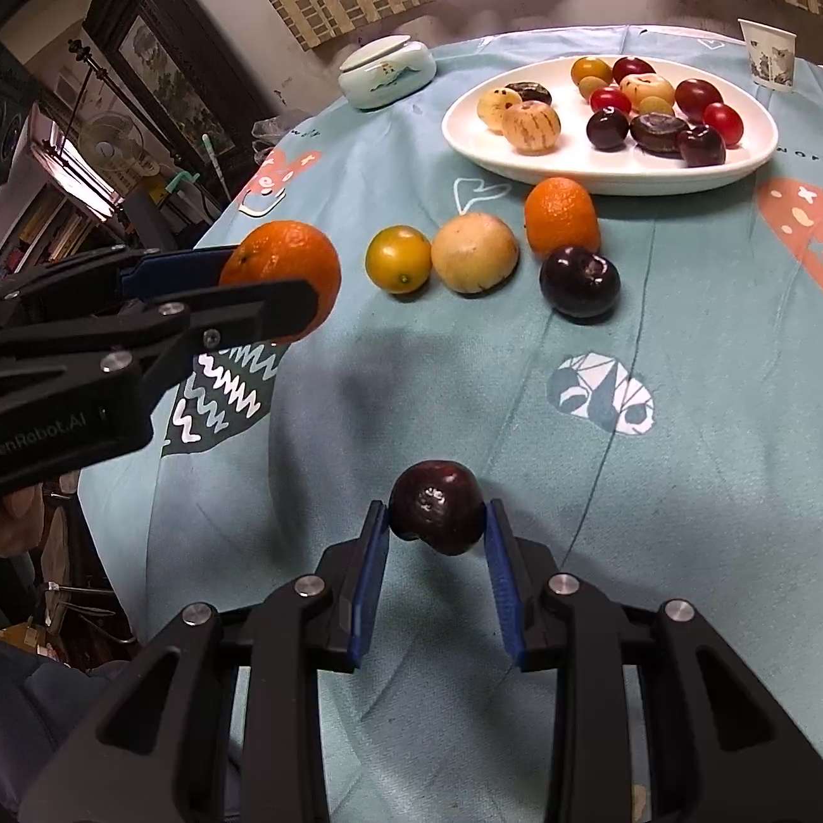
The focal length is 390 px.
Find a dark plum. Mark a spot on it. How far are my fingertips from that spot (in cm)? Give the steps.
Where the fingertips would meet: pixel (441, 521), depth ≈ 12.9 cm
Dark plum: pixel (437, 507), depth ≈ 11.2 cm
Ahead = object depth - fingertip depth = 11.2 - 12.9 = -1.7 cm
Right of the fingertips ≈ -0.1 cm
Down from the fingertips ≈ -0.9 cm
Straight-line distance = √(ahead² + right² + down²) = √((-1.7)² + (-0.1)² + (-0.9)²) = 1.9 cm
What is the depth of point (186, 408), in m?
0.240
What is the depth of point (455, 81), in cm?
35.6
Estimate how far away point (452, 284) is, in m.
0.189
